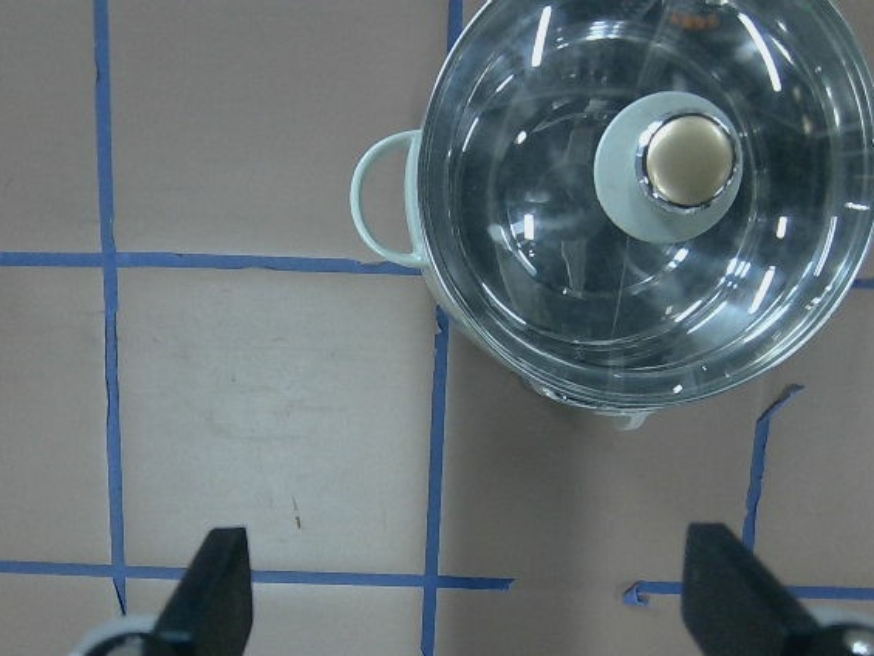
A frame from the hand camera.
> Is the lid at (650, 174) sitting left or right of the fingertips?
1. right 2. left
1. right
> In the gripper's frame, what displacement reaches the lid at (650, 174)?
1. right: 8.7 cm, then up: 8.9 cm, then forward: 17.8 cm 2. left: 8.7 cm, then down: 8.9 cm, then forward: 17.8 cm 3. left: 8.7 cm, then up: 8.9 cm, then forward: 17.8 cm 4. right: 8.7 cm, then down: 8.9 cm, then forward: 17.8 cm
1. right: 8.7 cm, then up: 8.9 cm, then forward: 17.8 cm
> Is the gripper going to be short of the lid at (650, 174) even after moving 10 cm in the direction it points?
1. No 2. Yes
2. Yes
